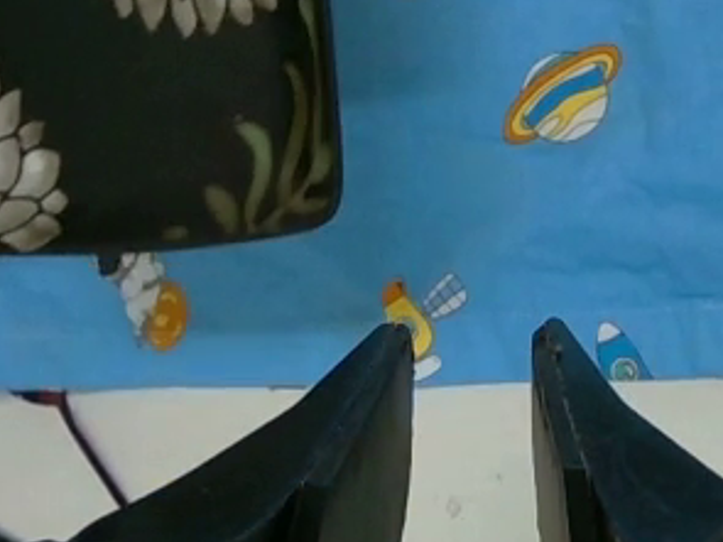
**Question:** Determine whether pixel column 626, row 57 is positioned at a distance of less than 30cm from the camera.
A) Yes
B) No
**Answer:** B) No

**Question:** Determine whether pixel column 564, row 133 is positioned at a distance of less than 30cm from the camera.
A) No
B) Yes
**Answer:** A) No

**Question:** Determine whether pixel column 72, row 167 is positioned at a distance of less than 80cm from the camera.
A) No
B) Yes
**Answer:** B) Yes

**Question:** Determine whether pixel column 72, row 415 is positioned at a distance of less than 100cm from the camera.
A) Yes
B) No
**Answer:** A) Yes

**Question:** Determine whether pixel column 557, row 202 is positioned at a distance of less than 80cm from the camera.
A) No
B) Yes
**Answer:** B) Yes

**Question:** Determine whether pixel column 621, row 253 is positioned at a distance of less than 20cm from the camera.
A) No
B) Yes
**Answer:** A) No

